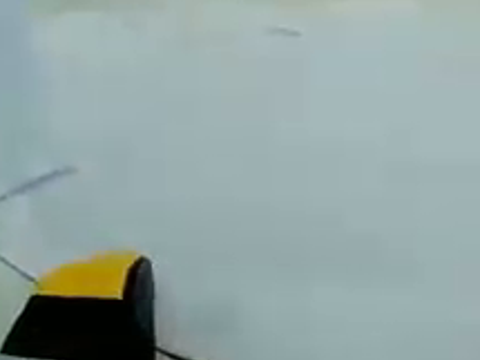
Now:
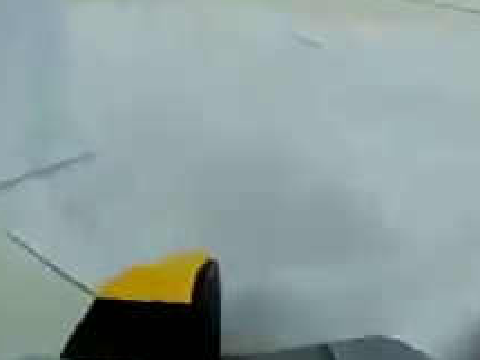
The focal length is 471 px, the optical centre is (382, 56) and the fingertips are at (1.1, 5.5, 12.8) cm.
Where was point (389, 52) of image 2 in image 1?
[369, 35]
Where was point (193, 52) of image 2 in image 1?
[169, 55]
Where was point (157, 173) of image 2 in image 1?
[133, 180]
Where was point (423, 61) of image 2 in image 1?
[404, 41]
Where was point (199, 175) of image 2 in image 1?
[175, 179]
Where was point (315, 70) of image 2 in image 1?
[296, 60]
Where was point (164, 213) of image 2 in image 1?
[140, 219]
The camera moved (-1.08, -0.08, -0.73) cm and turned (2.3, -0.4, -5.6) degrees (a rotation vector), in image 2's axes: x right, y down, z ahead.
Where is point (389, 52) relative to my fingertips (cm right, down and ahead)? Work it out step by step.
Match in image 1: (369, 35)
Lens distortion: small
With the camera's turn undone = (369, 35) rotated by (-2.3, 0.4, 5.6) degrees = (373, 53)
Disparity in x = 373 - 389 = -16 px
Pixels from centre = 373 - 382 = -9 px
Depth = (focal length * move right - pixels from centre * move ahead) / disparity = (471 * (-1.08) - (-9) * (-0.73)) / (-16) = (-508.68 - 6.57) / (-16) = -515.25 / (-16) = 32.2 cm
Right of the camera = (x - centre x) * depth / focal length = (389 - 382) * 32.2 / 471 = 0.5 cm
Down from the camera = (y - centre y) * depth / focal length = (52 - 56) * 32.2 / 471 = -0.3 cm
Offset = (right, down, depth) - fingertips = (0.5, -0.3, 32.2) - (1.1, 5.5, 12.8) = (-0.6, -5.8, 19.4) cm
Between the fingers? no
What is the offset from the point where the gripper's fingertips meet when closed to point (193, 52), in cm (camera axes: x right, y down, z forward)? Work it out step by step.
Match in image 1: (169, 55)
Lens distortion: too large to triangulate
Depth ~ 29.6 cm
Right of the camera ~ -12.6 cm
Down from the camera ~ -0.3 cm
Offset = (right, down, depth) - fingertips = (-12.6, -0.3, 29.6) - (1.1, 5.5, 12.8) = (-13.7, -5.8, 16.8) cm
Between the fingers? no
